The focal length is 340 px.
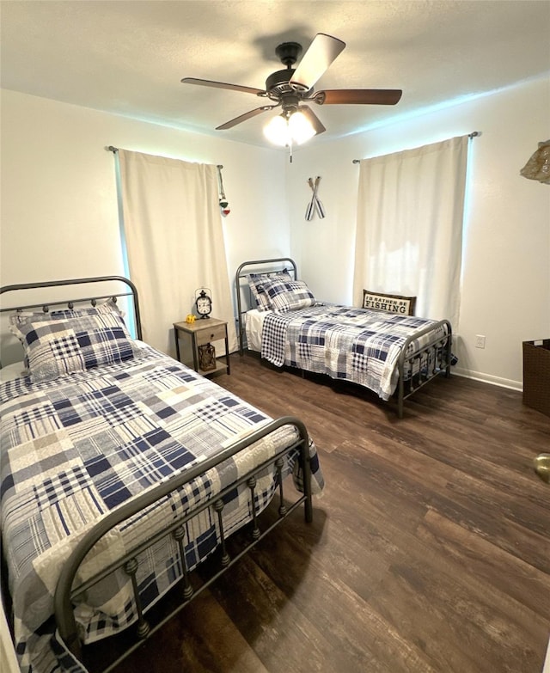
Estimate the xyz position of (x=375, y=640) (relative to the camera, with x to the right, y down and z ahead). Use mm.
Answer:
(356, 1082, 1202)

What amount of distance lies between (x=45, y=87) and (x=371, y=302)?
10.9 feet

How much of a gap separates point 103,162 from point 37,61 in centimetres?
90

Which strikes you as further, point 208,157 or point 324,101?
point 208,157

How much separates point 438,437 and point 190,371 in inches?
69.9

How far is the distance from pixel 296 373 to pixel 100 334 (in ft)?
6.27

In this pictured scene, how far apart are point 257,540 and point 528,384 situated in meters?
2.50

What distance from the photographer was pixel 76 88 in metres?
2.38

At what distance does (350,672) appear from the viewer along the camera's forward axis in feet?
3.65

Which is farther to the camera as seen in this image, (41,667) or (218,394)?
(218,394)

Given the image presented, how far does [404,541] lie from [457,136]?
3.21 m

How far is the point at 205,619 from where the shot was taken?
4.23 feet

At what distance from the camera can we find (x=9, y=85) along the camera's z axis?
7.54 feet

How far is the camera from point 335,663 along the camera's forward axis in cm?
114

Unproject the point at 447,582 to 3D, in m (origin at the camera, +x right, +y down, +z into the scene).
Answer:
(0.71, 1.02, 1.40)

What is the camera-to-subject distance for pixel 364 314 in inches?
141

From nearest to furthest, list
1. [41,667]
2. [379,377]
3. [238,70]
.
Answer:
[41,667] < [238,70] < [379,377]

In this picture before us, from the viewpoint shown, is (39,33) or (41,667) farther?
(39,33)

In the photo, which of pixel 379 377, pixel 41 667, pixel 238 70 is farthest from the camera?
pixel 379 377

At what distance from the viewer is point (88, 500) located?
46.0 inches

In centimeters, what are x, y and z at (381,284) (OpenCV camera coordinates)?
(117, -58, 372)

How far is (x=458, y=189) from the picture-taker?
3002 mm

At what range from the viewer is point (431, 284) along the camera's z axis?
333 centimetres
